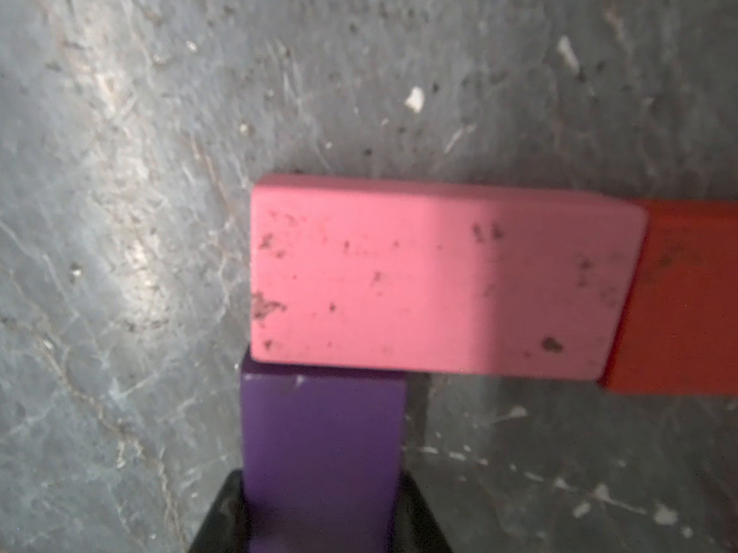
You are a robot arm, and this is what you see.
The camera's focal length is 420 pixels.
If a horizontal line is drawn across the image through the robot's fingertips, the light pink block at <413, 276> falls above it.
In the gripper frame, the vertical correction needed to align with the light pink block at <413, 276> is 5 cm up.
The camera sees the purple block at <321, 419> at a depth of 8 cm.
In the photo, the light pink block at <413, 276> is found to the right of the gripper.
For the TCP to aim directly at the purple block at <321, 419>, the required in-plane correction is 0 cm to the left and 3 cm up.
